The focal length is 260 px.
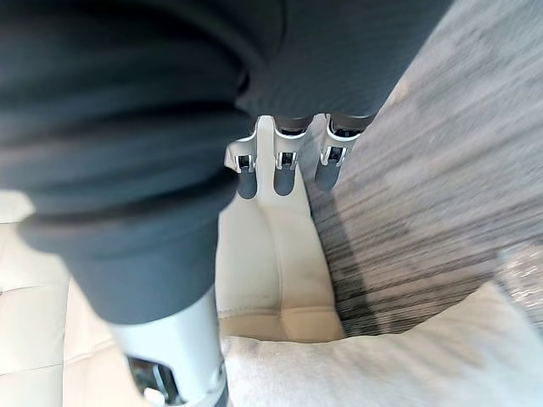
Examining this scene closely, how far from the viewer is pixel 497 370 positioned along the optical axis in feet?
0.85

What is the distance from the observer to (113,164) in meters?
0.04

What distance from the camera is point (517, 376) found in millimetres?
259

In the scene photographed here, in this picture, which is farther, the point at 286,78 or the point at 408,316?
the point at 408,316

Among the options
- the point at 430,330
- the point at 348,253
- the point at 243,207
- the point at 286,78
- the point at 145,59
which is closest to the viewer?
the point at 145,59

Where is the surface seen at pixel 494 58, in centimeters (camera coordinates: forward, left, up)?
(40.0, -36.8, 24.8)

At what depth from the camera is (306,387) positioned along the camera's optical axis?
0.24 meters

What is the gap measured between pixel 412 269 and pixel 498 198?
6.30 inches

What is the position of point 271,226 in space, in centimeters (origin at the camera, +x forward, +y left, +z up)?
(44.5, -1.1, -2.3)

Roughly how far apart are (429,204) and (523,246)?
0.13 metres

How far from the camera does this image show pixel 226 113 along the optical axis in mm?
57

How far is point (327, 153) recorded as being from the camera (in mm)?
154

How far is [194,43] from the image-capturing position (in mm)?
46

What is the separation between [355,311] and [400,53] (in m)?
0.50

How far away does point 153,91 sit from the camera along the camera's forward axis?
4.6 centimetres

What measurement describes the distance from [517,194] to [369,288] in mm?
264

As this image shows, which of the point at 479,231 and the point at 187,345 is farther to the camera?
the point at 479,231

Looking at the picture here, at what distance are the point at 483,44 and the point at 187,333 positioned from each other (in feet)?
1.99

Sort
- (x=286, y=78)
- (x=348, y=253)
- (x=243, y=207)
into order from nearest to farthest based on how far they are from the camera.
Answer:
(x=286, y=78)
(x=243, y=207)
(x=348, y=253)

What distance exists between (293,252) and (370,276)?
6.22 inches

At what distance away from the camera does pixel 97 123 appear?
0.04 meters

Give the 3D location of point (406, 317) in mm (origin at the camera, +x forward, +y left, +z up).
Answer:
(428, -238, -174)

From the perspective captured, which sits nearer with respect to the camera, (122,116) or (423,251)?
(122,116)
